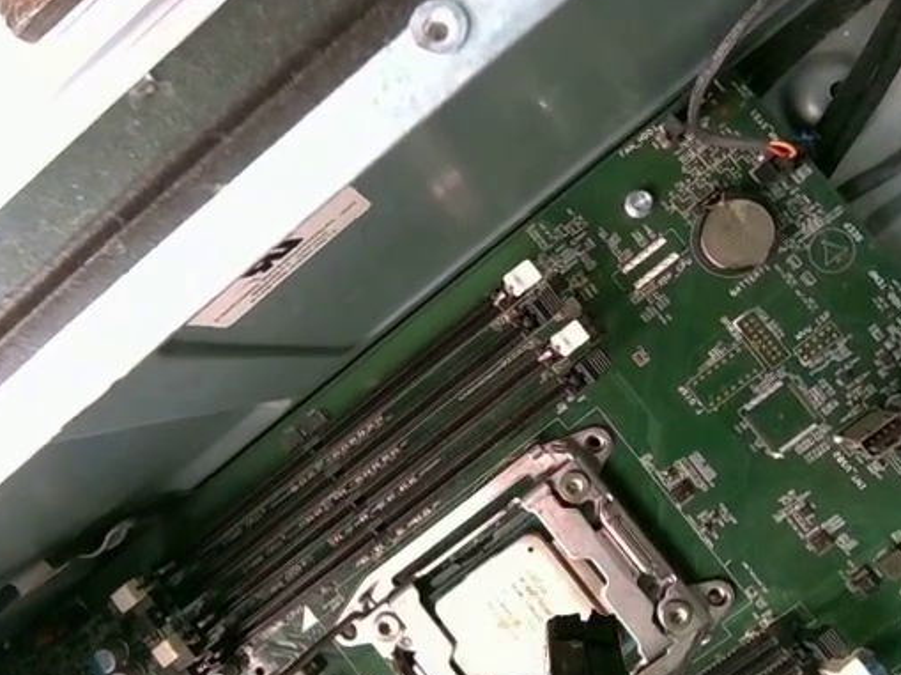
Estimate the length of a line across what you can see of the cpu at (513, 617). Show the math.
Actual span ≈ 4.2 cm
Opposite edges: (459, 661), (570, 573)
Apparent span = √((570 - 459)² + (661 - 573)²) = 142 px
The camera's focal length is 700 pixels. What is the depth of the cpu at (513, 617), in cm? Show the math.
Depth = focal length × actual span / apparent span = 700 × 4.2 / 142 = 20.7 cm
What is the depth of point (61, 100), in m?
0.235
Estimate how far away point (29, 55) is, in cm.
23.7
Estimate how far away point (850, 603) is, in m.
0.196
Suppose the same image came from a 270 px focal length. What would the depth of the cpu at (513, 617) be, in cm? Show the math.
Depth = focal length × actual span / apparent span = 270 × 4.2 / 142 = 8.0 cm
